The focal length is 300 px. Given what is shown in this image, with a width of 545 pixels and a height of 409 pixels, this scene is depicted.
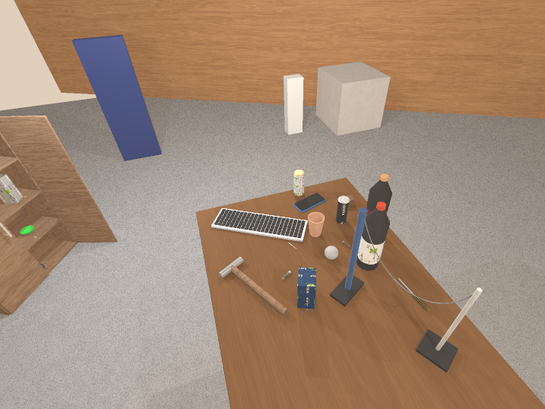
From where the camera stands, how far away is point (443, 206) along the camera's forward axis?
2.460 meters

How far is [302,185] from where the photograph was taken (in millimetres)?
1520

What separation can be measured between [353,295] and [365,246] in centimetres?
18.5

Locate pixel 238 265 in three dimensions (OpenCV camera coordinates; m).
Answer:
(-0.140, 0.250, 1.224)

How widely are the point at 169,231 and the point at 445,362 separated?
6.682 feet

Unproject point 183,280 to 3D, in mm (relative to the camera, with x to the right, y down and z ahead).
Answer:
(-599, 510, 2030)

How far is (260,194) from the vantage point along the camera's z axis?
106.15 inches

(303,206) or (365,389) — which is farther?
(303,206)

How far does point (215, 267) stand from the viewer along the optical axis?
1231 millimetres

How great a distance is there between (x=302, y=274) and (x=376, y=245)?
29.8cm

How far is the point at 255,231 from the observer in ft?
4.462

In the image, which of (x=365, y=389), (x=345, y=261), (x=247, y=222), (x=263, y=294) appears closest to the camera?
(x=365, y=389)

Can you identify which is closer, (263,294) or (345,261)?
(263,294)

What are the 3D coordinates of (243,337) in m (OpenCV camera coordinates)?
(-0.097, 0.446, 1.002)

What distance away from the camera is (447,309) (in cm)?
103.5

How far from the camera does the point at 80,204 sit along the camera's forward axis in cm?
208.9

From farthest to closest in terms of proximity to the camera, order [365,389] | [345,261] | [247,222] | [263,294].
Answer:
[247,222] → [345,261] → [263,294] → [365,389]

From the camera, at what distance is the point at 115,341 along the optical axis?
1729mm

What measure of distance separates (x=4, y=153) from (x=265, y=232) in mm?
1705

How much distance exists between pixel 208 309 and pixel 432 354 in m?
1.312

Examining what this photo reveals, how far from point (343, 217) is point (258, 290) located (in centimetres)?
52.0

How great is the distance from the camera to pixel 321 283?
3.761 ft
